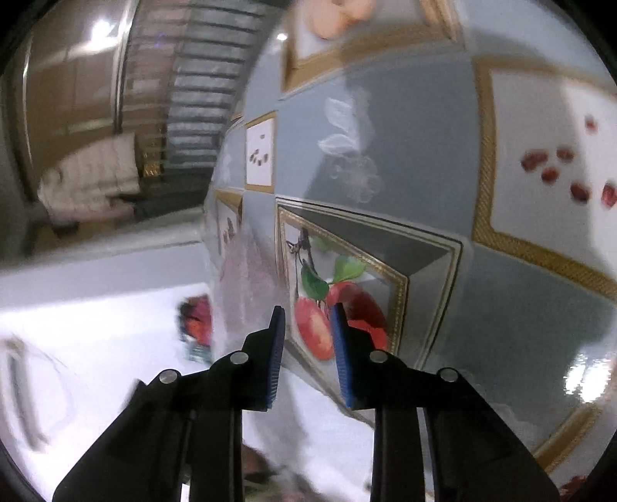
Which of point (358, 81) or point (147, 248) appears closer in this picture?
point (358, 81)

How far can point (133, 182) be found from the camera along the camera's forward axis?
4.440ft

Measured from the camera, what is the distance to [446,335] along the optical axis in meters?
0.07

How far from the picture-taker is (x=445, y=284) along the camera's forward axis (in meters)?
0.07

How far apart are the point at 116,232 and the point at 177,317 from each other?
0.69 meters

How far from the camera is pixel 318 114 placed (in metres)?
0.11

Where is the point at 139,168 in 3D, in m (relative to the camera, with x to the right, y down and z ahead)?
(-1.323, -0.687, 1.452)

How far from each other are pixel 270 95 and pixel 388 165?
12.4 centimetres

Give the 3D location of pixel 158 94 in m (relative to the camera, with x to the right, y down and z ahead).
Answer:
(-1.204, -1.316, 1.321)

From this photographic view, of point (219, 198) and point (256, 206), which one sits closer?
point (256, 206)

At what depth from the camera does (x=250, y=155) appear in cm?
19.8

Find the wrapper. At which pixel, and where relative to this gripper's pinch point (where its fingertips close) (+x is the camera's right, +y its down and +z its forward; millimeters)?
(251,266), offset (-50, -26, 82)

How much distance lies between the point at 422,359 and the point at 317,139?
0.12 m

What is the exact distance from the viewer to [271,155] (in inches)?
6.41

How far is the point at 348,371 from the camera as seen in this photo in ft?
0.24

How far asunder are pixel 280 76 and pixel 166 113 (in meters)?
2.11

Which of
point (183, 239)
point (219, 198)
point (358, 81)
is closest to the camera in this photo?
point (358, 81)

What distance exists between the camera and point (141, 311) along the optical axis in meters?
1.13
